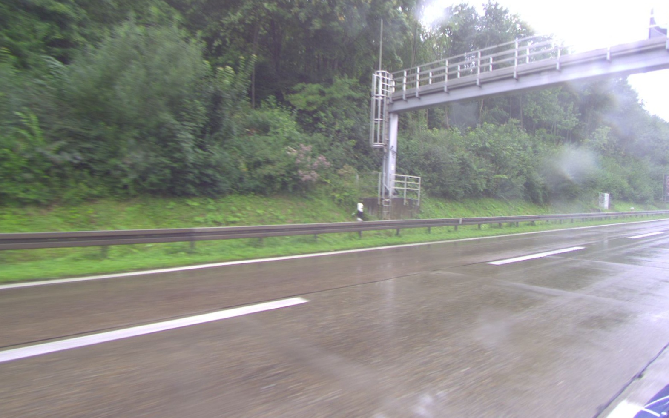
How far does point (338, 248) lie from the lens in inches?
490

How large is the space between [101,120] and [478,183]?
21.7 meters

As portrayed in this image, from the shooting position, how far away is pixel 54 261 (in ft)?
27.6

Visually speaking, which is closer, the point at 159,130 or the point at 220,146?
the point at 159,130

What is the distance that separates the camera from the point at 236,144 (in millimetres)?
17197

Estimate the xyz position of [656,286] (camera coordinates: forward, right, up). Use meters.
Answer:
(7.71, 5.63, -1.30)

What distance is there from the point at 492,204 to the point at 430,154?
6.08m

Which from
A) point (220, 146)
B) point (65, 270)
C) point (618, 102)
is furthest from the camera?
point (618, 102)

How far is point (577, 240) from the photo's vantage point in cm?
1615

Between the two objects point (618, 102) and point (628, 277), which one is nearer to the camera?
point (628, 277)

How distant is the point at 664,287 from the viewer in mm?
7644

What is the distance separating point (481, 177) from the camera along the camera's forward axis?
91.4 ft

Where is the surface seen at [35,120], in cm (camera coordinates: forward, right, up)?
(1253, -917, 261)

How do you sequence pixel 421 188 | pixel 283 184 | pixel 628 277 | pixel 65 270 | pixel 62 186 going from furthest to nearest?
pixel 421 188
pixel 283 184
pixel 62 186
pixel 628 277
pixel 65 270

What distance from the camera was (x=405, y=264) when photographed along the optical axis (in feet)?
32.1

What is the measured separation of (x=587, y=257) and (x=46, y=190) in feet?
49.5

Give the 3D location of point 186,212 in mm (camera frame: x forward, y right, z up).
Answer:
(14100, -5004, -119)

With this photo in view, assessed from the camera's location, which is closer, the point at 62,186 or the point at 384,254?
the point at 384,254

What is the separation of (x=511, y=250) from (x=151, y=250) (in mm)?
10208

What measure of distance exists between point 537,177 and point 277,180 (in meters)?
25.9

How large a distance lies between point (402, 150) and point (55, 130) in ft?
56.1

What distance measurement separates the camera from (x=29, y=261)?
821cm

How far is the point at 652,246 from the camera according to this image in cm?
1458
